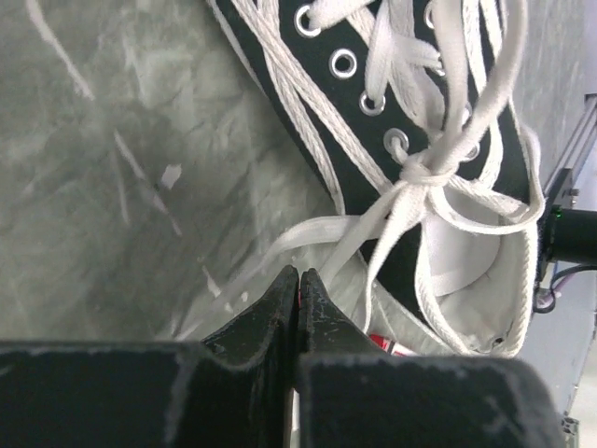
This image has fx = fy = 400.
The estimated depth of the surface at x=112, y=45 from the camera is 12.7 cm.
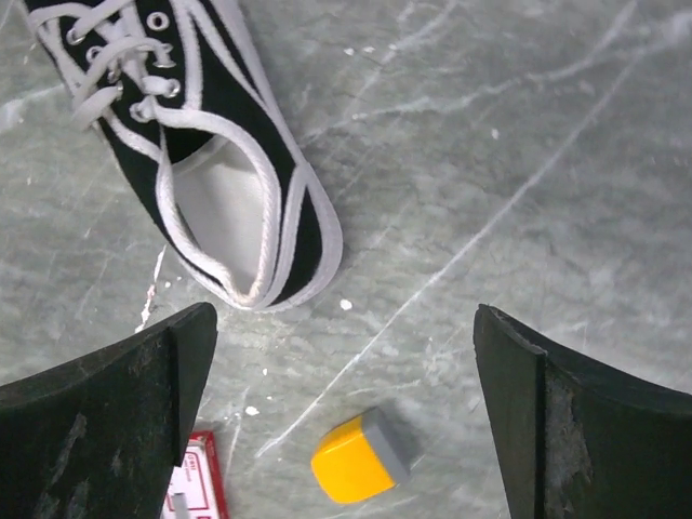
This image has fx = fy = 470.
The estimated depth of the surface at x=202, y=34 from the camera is 21.9 cm.
